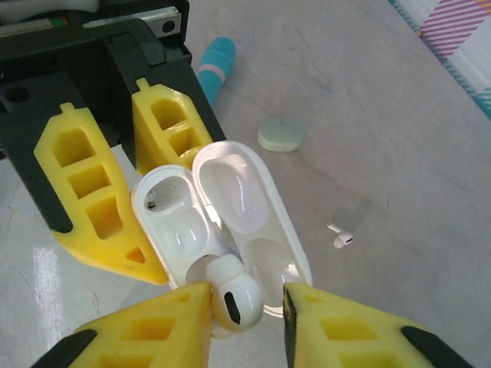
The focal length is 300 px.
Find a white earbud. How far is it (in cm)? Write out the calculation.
Position in the image: (238, 303)
Endpoints: (225, 255), (244, 330)
Apparent span = √((244 − 225)² + (330 − 255)²) = 77 px
True span ≈ 2.2 cm
Distance = focal length × true span ÷ apparent span = 300 × 2.2 ÷ 77 = 8.6 cm
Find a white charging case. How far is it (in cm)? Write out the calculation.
Position in the image: (217, 210)
Endpoints: (164, 266), (286, 212)
Apparent span = √((286 − 164)² + (266 − 212)²) = 133 px
True span ≈ 4.0 cm
Distance = focal length × true span ÷ apparent span = 300 × 4.0 ÷ 133 = 9.0 cm
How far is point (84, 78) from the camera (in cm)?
11.0
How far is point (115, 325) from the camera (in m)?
0.066
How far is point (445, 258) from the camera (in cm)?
36.2
